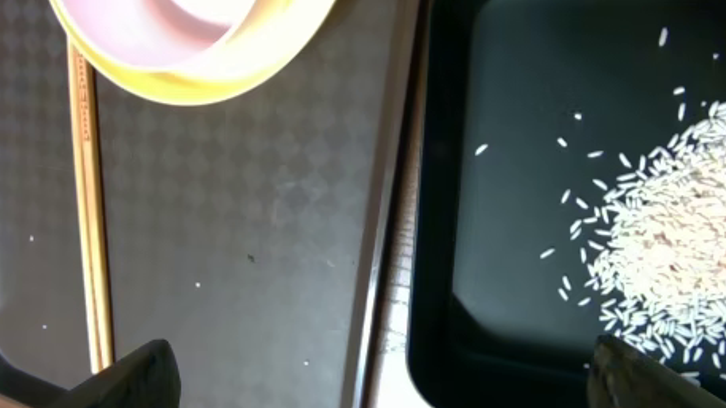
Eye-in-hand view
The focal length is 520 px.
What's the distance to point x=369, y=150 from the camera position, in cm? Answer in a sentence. From the lens, point x=369, y=150 is about 24.7 centimetres away.
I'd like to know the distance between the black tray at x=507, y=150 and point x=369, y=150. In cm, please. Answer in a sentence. The actual distance between the black tray at x=507, y=150 and point x=369, y=150 is close to 6.4 centimetres.
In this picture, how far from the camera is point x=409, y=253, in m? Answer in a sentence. Point x=409, y=253 lies at roughly 0.250 metres from the camera.
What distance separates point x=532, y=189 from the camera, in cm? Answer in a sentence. Measured from the camera, point x=532, y=189 is 22.4 centimetres away.
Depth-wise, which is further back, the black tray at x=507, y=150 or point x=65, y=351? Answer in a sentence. Of the black tray at x=507, y=150 and point x=65, y=351, the camera is farther from point x=65, y=351.
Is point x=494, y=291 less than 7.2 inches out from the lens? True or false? False.
